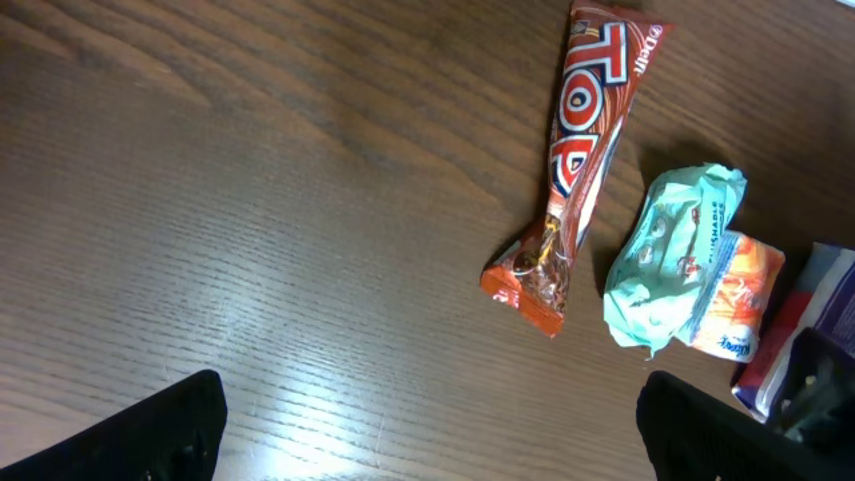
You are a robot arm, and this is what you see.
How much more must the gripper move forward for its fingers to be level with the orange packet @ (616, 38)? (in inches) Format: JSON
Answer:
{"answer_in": 6.6}
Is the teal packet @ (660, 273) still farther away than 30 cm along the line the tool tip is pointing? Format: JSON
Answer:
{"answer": false}
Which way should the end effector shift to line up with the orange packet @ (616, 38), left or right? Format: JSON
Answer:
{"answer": "right"}
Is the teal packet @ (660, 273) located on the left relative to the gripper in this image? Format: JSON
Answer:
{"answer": false}
